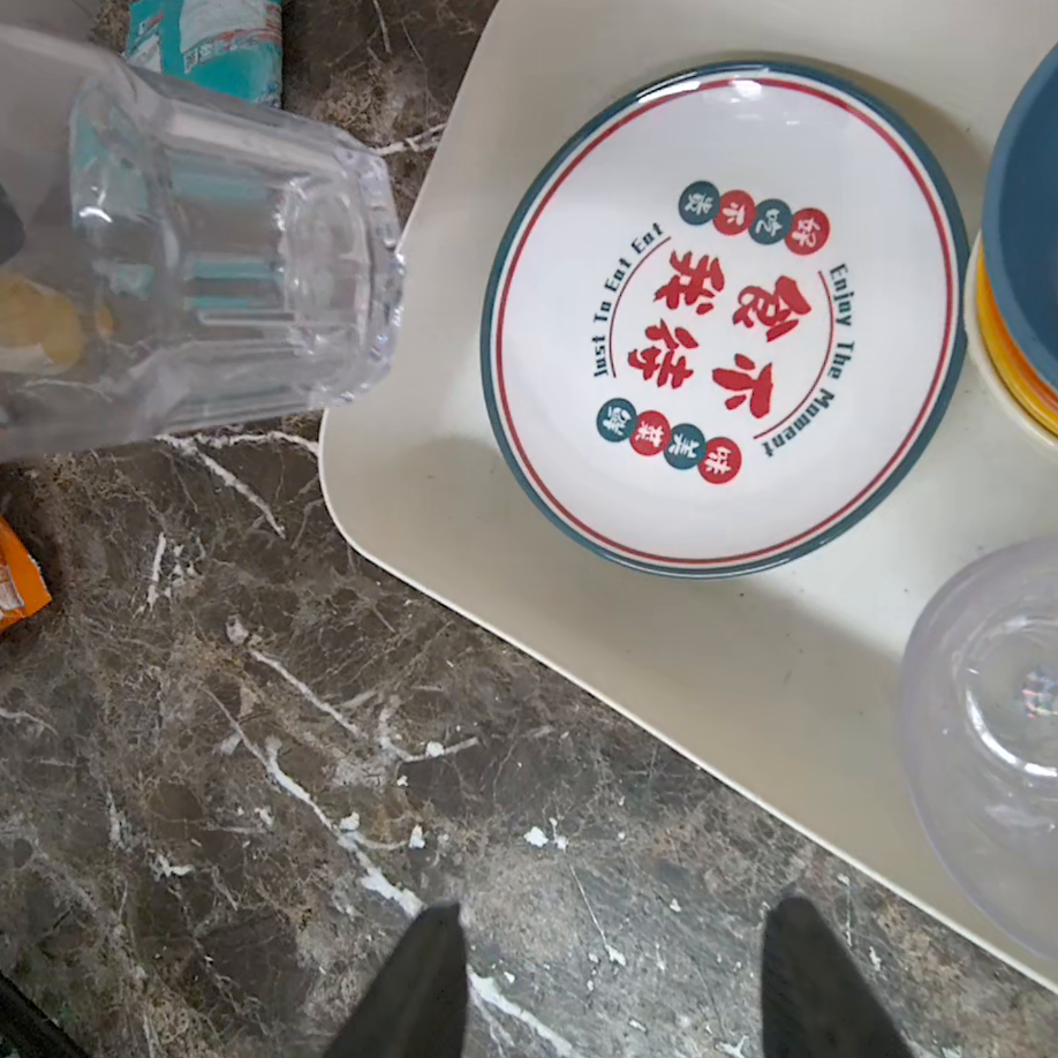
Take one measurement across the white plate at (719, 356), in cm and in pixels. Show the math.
Physical size ≈ 19.7 cm
Edge pixels: (719, 575), (726, 64)
Apparent size = √((726 − 719)² + (575 − 64)²) = 511 px
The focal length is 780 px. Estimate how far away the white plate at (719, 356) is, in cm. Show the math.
Depth = focal length × physical size / apparent size = 780 × 19.7 / 511 = 30.1 cm
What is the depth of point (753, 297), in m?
0.32
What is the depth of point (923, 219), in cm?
28.8
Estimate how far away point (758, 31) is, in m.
0.31
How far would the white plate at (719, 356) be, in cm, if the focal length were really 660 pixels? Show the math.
Depth = focal length × physical size / apparent size = 660 × 19.7 / 511 = 25.4 cm
